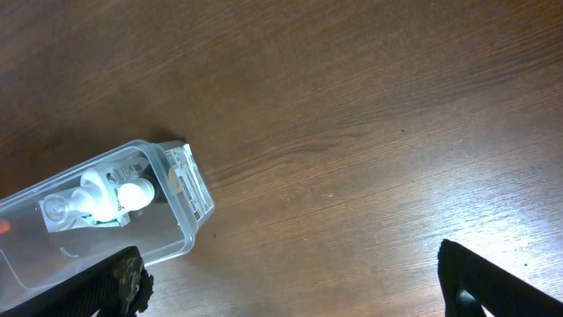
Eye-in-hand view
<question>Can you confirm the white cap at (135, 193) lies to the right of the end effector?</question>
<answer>no</answer>
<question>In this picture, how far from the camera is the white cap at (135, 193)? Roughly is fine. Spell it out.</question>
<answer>twenty-nine centimetres</answer>
